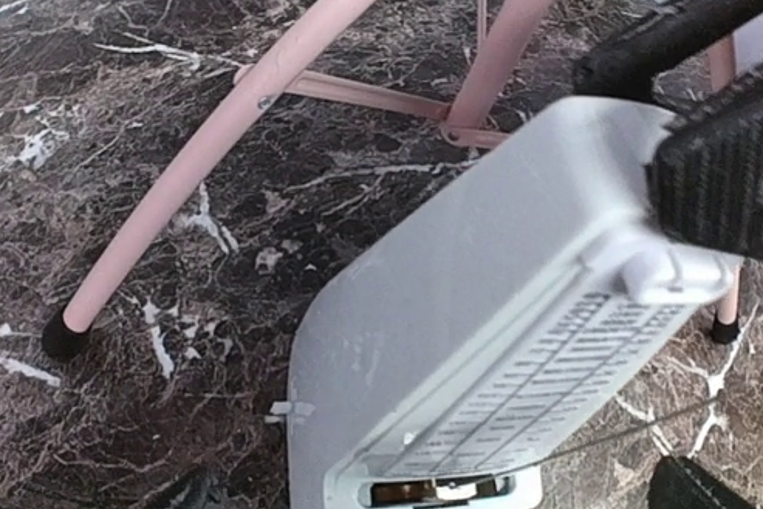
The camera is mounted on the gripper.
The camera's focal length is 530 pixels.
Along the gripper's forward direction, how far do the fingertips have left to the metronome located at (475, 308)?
Roughly 1.6 cm ahead of the tips.
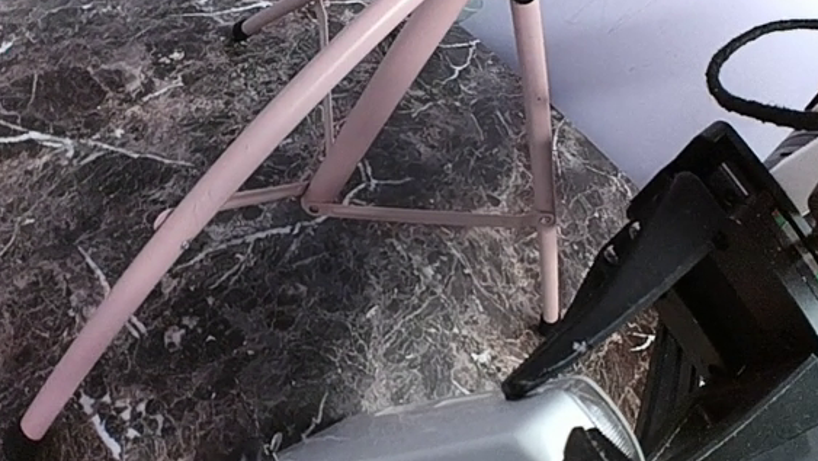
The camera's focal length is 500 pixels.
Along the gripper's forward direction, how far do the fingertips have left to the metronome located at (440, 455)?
Roughly 1.5 cm ahead of the tips.
